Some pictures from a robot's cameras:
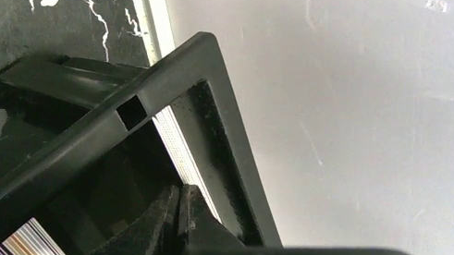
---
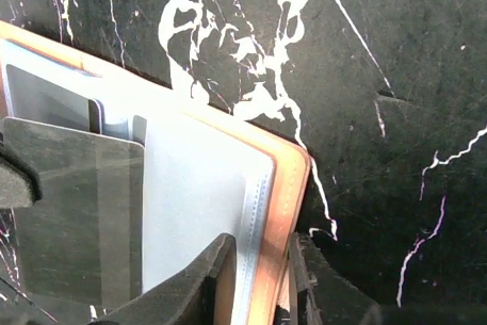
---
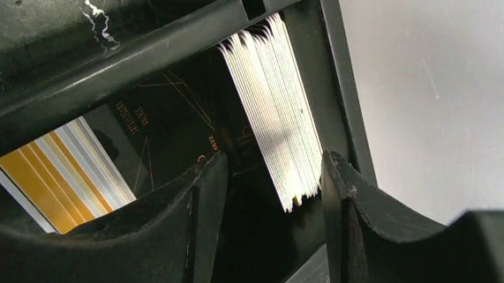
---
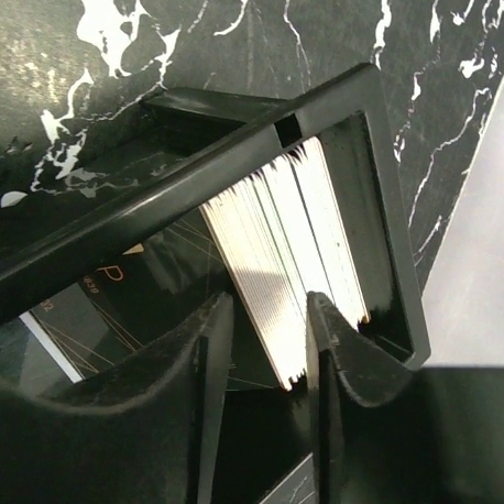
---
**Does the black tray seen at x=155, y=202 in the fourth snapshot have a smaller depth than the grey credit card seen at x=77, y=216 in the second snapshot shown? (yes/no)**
yes

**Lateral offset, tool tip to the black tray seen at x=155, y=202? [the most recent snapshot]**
left by 2.2 cm

